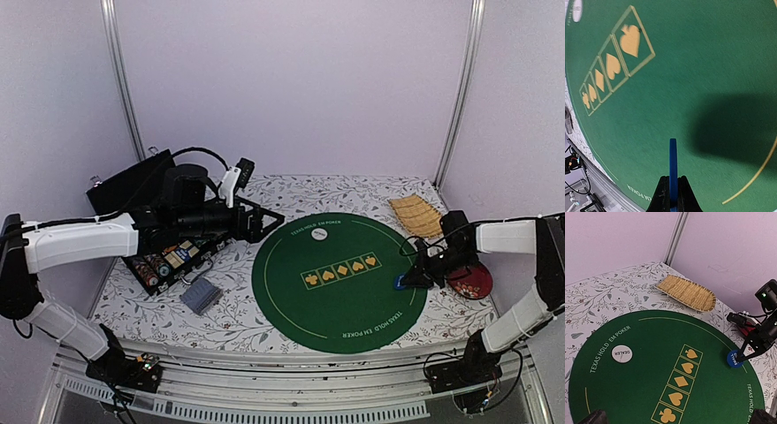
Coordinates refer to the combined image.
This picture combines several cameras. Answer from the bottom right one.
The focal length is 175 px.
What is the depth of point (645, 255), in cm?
69.6
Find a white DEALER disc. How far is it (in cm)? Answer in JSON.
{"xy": [622, 353], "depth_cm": 38.1}
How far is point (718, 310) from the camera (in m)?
0.645
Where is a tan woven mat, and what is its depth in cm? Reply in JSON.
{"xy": [687, 292], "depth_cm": 63.9}
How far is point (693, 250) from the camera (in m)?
0.738
